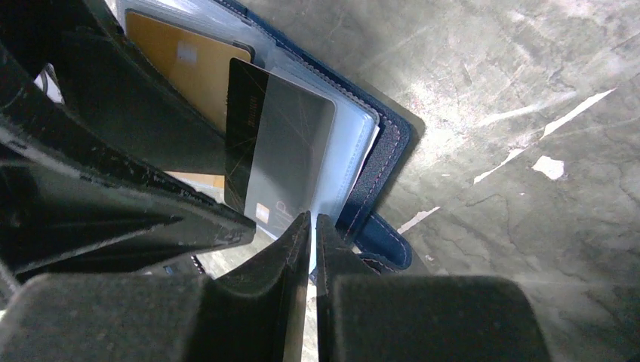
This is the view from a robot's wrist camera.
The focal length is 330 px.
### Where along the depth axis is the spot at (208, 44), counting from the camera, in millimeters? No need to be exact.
About 145 mm

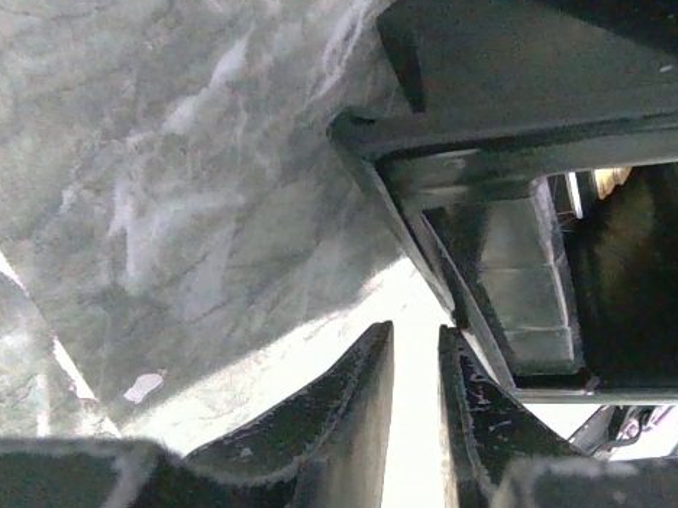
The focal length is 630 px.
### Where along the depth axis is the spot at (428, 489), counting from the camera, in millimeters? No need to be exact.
About 267 mm

